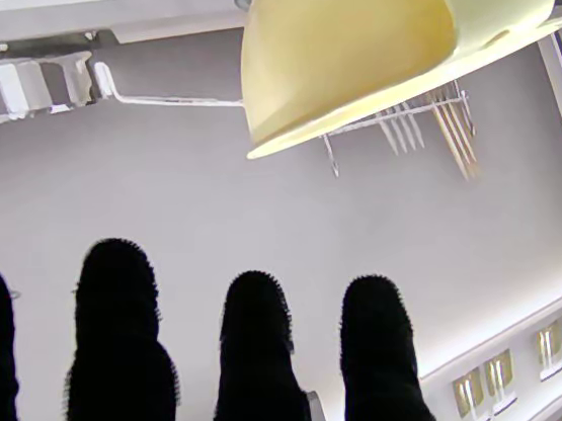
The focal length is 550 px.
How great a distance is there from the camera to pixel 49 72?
1.342 ft

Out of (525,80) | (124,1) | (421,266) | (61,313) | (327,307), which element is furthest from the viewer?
(525,80)

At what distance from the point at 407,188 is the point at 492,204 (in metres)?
0.135

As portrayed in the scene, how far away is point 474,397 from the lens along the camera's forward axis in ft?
2.034

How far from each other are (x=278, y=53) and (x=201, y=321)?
0.308 meters

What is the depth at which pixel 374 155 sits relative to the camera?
554 mm

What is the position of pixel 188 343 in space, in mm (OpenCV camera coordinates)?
(-74, 107, 435)

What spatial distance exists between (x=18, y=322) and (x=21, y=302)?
1.5cm

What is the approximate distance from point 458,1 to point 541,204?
0.628 meters

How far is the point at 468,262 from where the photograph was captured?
0.622 metres

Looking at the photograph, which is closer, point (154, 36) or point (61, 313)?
point (61, 313)

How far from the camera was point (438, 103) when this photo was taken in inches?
24.33

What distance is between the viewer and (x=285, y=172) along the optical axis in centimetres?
49.9

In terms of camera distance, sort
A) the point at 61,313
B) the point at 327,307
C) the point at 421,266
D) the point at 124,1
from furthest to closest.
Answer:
the point at 421,266
the point at 327,307
the point at 124,1
the point at 61,313

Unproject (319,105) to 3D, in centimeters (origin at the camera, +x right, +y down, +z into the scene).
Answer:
(1.1, -3.1, 16.8)

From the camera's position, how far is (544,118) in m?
0.728

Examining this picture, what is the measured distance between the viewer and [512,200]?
2.215 ft

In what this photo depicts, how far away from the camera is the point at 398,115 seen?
580mm

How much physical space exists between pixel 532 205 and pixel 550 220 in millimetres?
37

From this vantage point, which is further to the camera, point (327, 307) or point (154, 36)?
point (327, 307)

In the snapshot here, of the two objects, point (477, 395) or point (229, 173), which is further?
point (477, 395)

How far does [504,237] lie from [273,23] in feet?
1.821

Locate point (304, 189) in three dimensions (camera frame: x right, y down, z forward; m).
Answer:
(0.019, -0.018, 0.507)
